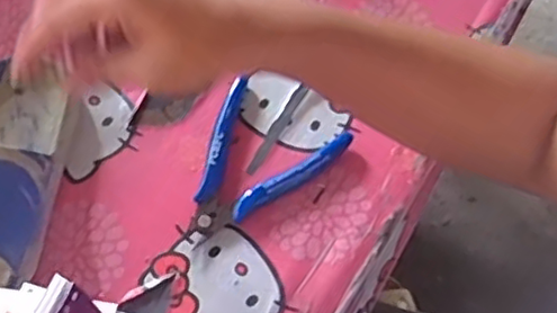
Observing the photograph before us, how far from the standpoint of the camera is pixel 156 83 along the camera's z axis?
0.353m

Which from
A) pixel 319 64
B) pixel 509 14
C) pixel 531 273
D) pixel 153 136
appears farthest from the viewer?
pixel 531 273

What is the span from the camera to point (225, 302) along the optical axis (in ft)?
1.373

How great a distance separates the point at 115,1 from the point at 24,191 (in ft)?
0.456

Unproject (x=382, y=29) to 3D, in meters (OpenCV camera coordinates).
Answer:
(0.054, -0.066, 0.374)

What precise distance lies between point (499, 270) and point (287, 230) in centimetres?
101.7

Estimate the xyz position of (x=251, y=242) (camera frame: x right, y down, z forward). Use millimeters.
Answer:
(-17, 53, 436)

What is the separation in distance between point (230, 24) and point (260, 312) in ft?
0.565

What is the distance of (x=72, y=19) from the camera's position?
338mm

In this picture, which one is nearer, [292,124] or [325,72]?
[325,72]

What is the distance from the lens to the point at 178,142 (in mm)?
465

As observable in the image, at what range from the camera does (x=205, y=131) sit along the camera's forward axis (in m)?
0.463

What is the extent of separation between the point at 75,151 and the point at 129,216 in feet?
0.193

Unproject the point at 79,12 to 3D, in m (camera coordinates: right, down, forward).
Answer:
(-0.095, -0.068, 0.336)

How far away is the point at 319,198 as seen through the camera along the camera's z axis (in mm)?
451

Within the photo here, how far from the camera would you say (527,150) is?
0.385 m

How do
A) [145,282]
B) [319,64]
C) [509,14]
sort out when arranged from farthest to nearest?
[509,14]
[145,282]
[319,64]

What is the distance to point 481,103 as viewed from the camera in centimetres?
38.0

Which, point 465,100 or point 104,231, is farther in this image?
point 104,231

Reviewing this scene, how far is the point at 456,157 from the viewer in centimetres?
40.7

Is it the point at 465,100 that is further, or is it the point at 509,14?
the point at 509,14

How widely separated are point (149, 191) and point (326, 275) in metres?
0.125

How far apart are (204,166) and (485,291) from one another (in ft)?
3.473
